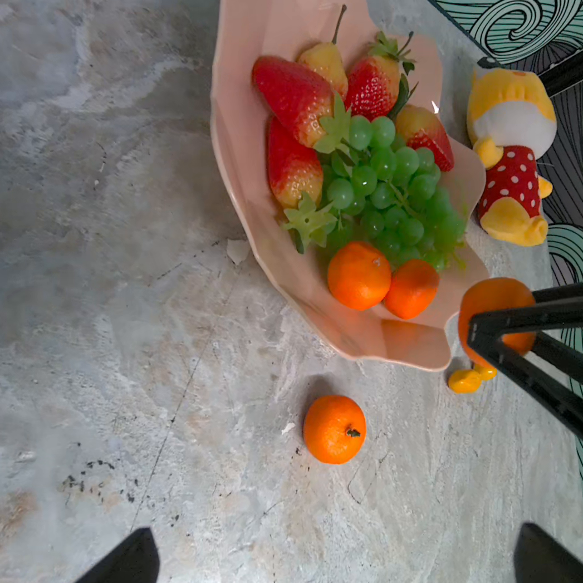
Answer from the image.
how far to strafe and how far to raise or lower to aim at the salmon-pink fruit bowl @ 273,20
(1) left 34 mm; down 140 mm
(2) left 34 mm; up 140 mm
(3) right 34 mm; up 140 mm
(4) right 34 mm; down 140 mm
2
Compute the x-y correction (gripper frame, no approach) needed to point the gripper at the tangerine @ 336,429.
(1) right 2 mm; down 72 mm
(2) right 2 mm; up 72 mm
1
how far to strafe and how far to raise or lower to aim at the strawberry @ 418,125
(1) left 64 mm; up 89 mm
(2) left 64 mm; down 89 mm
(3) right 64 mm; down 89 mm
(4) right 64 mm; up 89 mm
4
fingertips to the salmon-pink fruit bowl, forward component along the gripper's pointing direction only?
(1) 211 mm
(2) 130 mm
1
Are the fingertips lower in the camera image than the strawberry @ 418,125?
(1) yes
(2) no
1
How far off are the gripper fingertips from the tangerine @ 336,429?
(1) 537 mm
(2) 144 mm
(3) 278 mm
2
